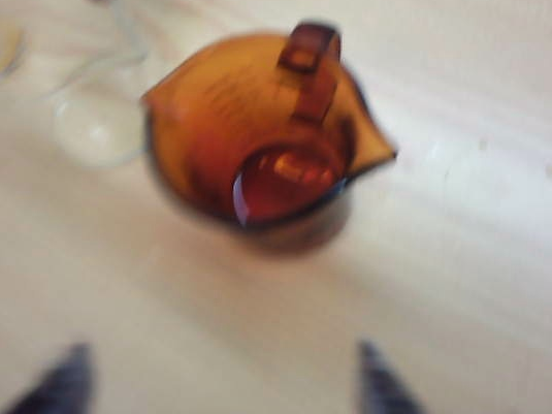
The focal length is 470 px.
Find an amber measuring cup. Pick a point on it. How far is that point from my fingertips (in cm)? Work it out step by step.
Where the fingertips would meet: pixel (225, 347), depth ≈ 9.6 cm
Amber measuring cup: pixel (268, 104), depth ≈ 14.3 cm
Ahead = object depth - fingertip depth = 14.3 - 9.6 = 4.7 cm
Right of the fingertips ≈ 0.9 cm
Down from the fingertips ≈ -5.5 cm
Straight-line distance = √(ahead² + right² + down²) = √(4.7² + 0.9² + (-5.5)²) = 7.3 cm
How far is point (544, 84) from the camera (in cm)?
17.6
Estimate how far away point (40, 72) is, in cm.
21.9
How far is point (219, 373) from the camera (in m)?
0.158
